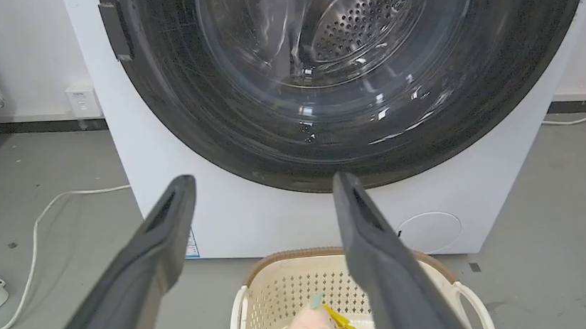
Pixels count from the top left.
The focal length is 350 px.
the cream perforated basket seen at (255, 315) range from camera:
48.4 cm
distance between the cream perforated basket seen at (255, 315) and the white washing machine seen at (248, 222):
15.6 cm
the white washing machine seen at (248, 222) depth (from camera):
59.1 cm
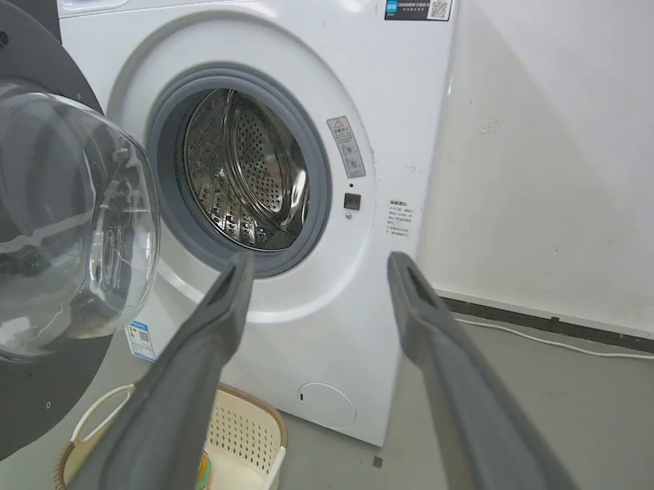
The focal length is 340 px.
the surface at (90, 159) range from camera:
34.7 cm
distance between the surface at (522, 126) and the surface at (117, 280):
88.6 cm
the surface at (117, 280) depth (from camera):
36.9 cm
